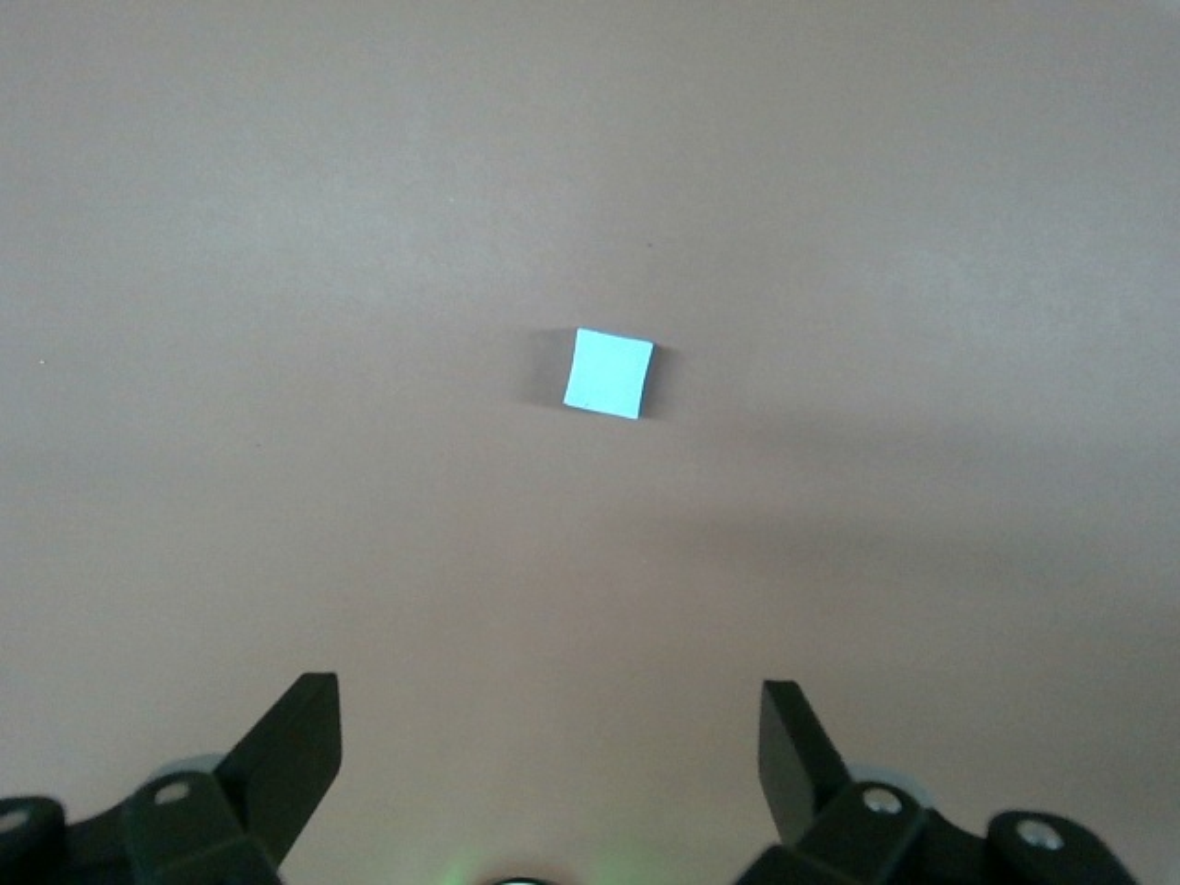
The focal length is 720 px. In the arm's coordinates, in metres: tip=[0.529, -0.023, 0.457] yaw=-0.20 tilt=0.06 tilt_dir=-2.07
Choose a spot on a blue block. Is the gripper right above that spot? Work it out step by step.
Blue block: pixel (611, 371)
Where the gripper would land: (593, 446)
Error right in the image ~ 0.017 m
Error up in the image ~ 0.067 m
Image right, in the arm's axes = (cos(yaw), sin(yaw)) = (cos(-0.20), sin(-0.20)) = (0.980, -0.199)
Image up, in the arm's axes = (-sin(yaw), cos(yaw)) = (0.199, 0.980)
Move = error right * image right + error up * image up = 0.017 * (0.980, -0.199) + 0.067 * (0.199, 0.980) = (0.030, 0.062) m
Target = tip + move = (0.529, -0.023) + (0.030, 0.062) = (0.559, 0.039) m
Distance to move = sqrt(0.030**2 + 0.062**2) = 0.069 m
Lined up (within 0.02 m)? 0.069 >= 0.02, so no
